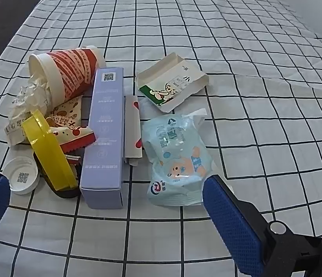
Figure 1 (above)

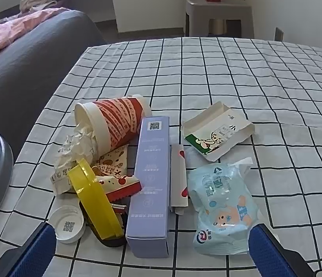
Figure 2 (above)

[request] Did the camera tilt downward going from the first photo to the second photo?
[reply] no
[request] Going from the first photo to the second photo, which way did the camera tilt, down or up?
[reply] up
